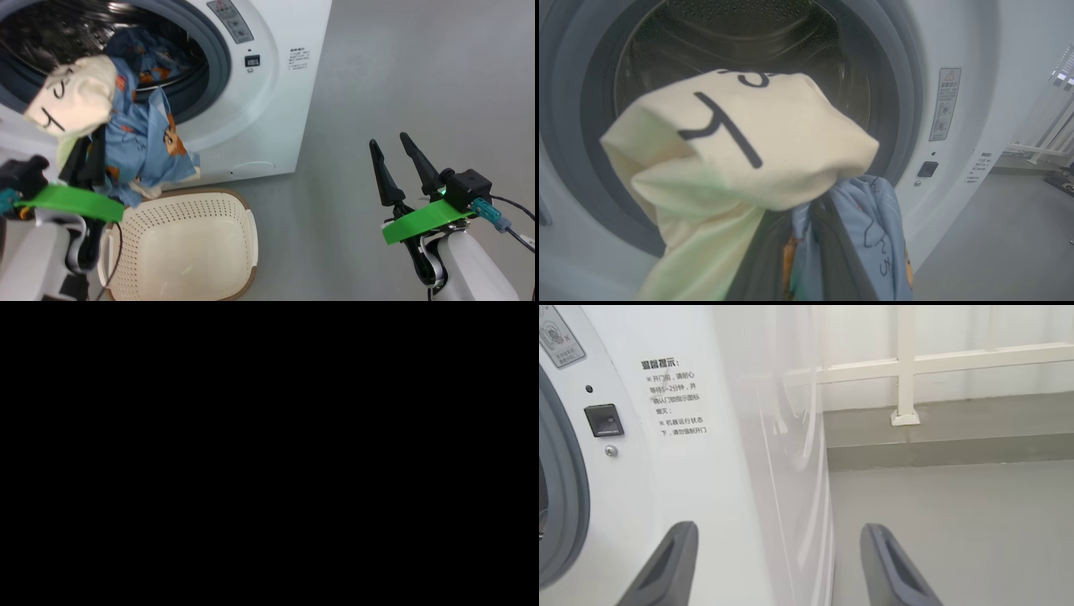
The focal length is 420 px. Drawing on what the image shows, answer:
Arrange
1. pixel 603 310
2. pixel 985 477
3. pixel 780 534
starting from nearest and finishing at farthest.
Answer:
1. pixel 603 310
2. pixel 780 534
3. pixel 985 477

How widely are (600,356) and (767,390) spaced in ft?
0.373

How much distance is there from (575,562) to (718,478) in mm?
180

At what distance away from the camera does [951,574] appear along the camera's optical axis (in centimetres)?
71.0

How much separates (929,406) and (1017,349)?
9.54 inches

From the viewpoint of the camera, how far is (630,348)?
0.705 ft

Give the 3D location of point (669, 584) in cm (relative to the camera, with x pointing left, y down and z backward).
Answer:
(2.7, 2.6, -7.9)

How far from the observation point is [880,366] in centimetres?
100.5

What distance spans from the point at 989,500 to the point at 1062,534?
0.468 ft

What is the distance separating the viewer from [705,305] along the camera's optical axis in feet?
0.668

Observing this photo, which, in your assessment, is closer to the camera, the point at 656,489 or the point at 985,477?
the point at 656,489

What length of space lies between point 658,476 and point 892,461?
81.2 cm

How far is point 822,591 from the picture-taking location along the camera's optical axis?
1.805 feet

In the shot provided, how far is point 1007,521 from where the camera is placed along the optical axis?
0.811m

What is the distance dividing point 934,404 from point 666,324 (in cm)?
100.9

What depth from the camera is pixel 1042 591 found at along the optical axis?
0.660 m

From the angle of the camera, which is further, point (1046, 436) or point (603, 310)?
point (1046, 436)

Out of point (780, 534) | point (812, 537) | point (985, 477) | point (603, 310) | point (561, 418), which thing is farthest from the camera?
point (985, 477)

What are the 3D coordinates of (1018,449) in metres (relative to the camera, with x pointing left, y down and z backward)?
(-0.477, -0.013, -0.969)

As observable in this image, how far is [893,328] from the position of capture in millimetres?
1007

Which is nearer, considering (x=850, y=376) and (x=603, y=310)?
(x=603, y=310)

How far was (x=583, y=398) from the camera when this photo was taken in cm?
25.1

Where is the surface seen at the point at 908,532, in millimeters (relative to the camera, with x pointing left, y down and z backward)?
(-197, 151, -815)
